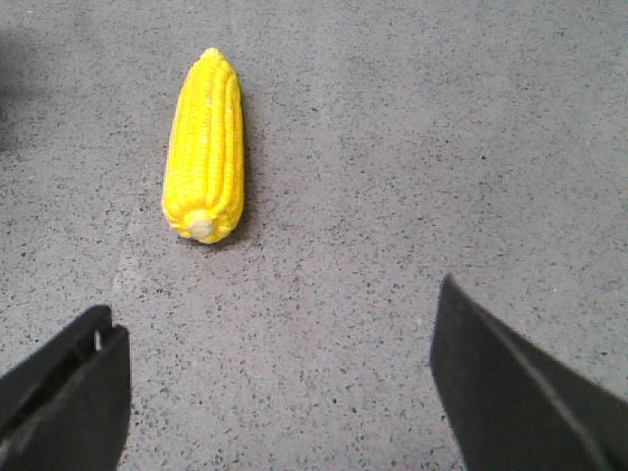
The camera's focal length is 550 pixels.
**how far the bright yellow corn cob at (204, 190) from gripper fingers
Roughly is fine. Say it as you would aloud.**
twenty centimetres

